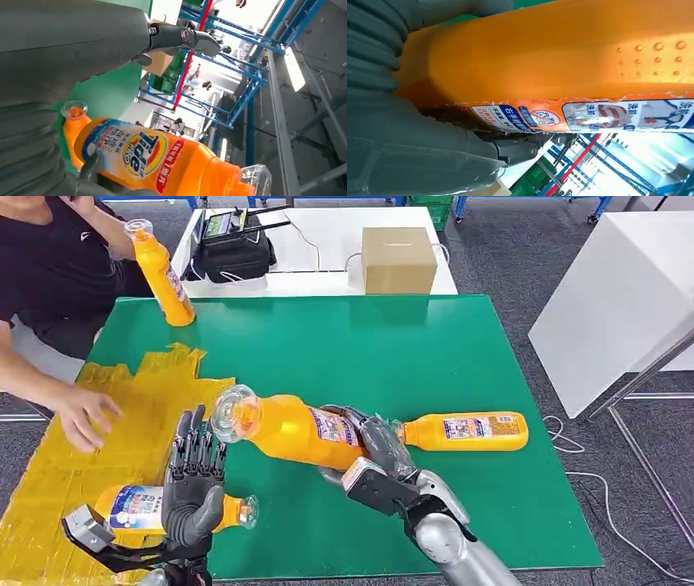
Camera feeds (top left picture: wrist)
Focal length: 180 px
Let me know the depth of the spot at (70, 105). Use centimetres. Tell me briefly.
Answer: The camera sees the spot at (70, 105) at a depth of 46 centimetres.
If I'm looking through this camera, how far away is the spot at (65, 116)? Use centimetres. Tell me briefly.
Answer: From the viewpoint of this photo, the spot at (65, 116) is 45 centimetres away.
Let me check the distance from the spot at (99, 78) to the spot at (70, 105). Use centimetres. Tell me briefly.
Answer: Going straight from the spot at (99, 78) to the spot at (70, 105) covers 14 centimetres.
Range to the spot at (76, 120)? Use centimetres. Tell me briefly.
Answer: The depth of the spot at (76, 120) is 46 centimetres.
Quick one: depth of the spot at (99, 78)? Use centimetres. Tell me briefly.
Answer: Looking through the camera, the spot at (99, 78) is about 58 centimetres away.
